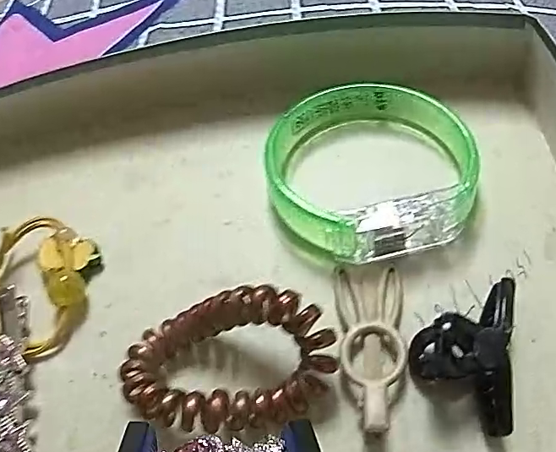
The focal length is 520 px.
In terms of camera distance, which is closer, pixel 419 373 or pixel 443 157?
pixel 419 373

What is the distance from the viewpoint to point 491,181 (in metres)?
0.178

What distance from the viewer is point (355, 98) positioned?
19.8cm

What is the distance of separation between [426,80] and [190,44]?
0.095 meters

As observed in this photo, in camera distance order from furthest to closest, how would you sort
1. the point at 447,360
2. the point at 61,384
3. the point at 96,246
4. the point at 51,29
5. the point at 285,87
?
the point at 51,29 > the point at 285,87 > the point at 96,246 > the point at 61,384 > the point at 447,360

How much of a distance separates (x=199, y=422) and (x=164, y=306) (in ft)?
0.142

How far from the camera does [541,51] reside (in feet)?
0.591

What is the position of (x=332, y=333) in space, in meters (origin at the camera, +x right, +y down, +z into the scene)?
(0.015, 0.028, 0.137)

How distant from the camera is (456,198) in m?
0.160

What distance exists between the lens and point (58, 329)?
0.159m

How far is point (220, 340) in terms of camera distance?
153 mm

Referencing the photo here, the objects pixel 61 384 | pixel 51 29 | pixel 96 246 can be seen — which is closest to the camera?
pixel 61 384

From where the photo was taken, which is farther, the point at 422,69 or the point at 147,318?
the point at 422,69

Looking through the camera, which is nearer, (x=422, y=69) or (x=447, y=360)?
(x=447, y=360)

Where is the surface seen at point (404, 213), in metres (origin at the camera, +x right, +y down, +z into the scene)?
(0.039, -0.005, 0.158)

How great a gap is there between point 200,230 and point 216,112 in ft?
0.190

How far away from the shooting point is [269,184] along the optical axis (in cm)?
17.4

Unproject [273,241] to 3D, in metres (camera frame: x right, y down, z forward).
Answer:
(-0.002, 0.005, 0.172)

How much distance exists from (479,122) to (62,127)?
0.576 ft

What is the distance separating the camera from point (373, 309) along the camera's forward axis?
5.93 inches

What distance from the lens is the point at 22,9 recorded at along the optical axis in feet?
1.089

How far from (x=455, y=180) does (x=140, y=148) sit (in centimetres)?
12.4

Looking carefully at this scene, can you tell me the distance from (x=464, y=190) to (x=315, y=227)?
0.050 metres
